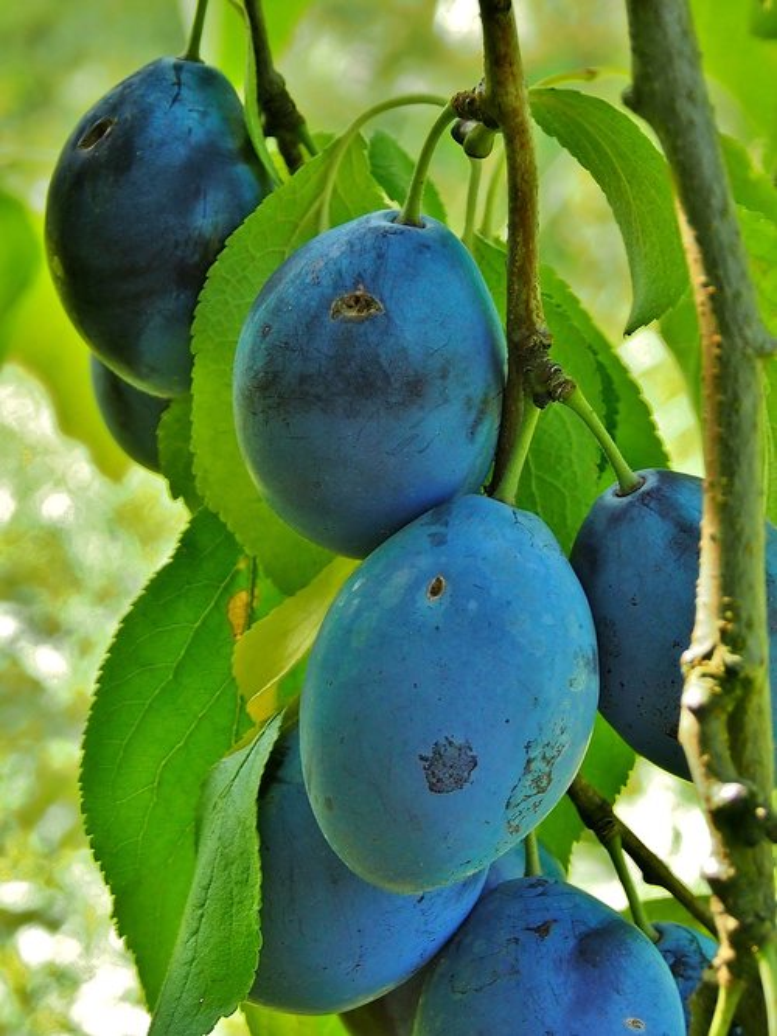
Input: What depth does the camera see the blue plum at (446, 695) at (inches)? Answer in JSON.
Output: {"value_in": 10.4}
Input: What depth does the camera see the green leaf at (160, 738) at (inches)? Answer in JSON.
Output: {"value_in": 13.8}
Input: What depth does the camera see the yellowing leaf at (286, 631) at (inches)? Answer in JSON.
Output: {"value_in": 12.5}
